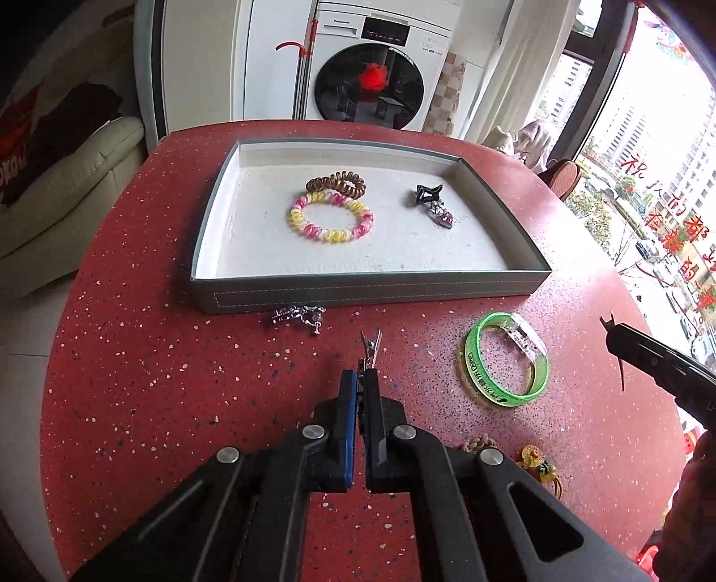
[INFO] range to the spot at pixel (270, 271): 194 millimetres
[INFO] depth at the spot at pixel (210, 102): 636 millimetres
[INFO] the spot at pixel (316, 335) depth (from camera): 175 millimetres
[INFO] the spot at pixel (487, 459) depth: 65 millimetres
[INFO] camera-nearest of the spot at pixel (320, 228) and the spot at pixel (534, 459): The spot at pixel (534, 459)
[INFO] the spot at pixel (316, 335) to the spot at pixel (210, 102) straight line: 969 millimetres
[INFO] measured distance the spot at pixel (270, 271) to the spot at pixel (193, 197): 149 millimetres
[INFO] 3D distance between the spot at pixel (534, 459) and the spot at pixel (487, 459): 124 millimetres
